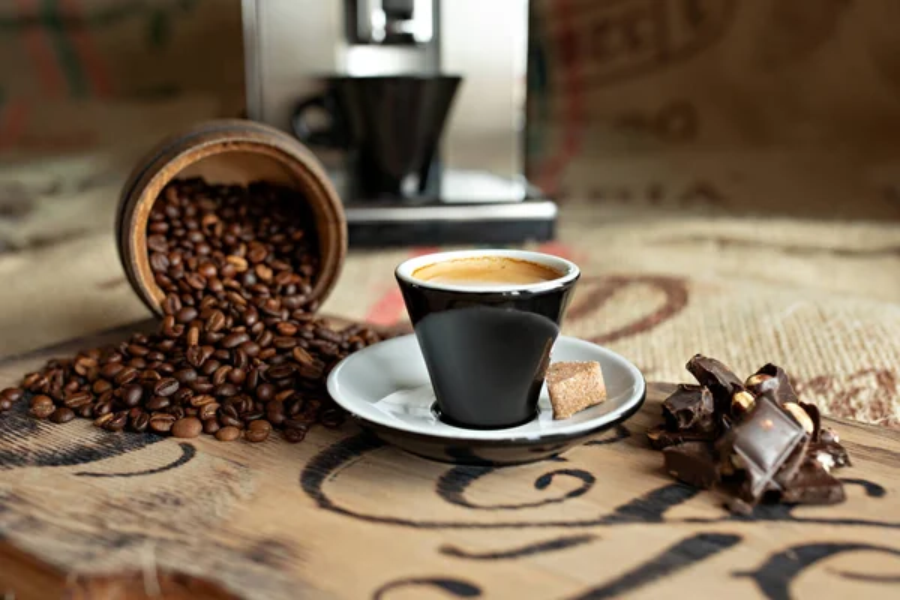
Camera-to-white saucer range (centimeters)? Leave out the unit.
51.4
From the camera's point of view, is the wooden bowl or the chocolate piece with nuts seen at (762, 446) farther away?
wooden bowl
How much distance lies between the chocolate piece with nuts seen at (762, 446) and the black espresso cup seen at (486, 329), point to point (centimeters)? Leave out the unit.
10.5
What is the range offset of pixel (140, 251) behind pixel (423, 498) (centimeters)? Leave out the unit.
13.7
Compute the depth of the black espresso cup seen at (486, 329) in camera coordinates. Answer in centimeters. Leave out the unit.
53.7
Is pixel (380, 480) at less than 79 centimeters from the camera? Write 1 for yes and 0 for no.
1
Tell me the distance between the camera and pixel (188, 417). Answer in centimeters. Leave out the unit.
58.2
